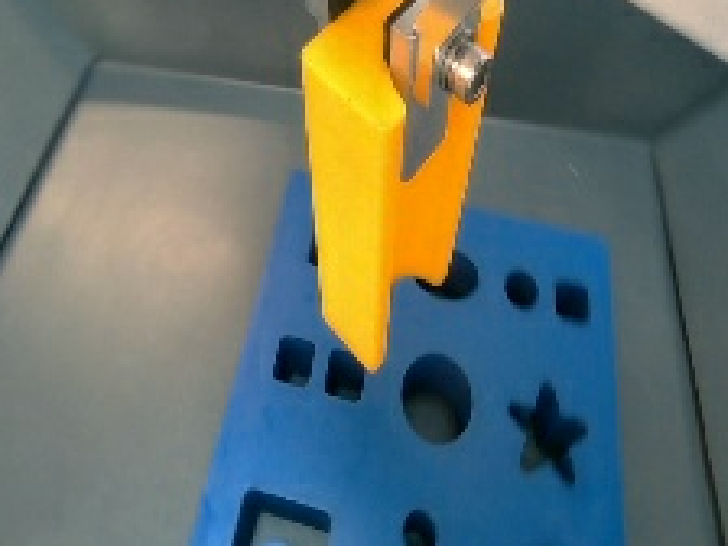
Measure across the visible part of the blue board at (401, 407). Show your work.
Real size ≈ 23.3 cm
Edge pixels: (229, 407), (615, 407)
Apparent size = 615 - 229 = 386 px
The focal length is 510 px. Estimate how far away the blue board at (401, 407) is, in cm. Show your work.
Distance = focal length * real size / apparent size = 510 * 23.3 / 386 = 30.8 cm
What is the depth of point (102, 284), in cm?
39.6
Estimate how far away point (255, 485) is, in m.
0.285
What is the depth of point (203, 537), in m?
0.274
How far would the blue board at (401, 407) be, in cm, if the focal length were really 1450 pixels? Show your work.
Distance = focal length * real size / apparent size = 1450 * 23.3 / 386 = 87.5 cm
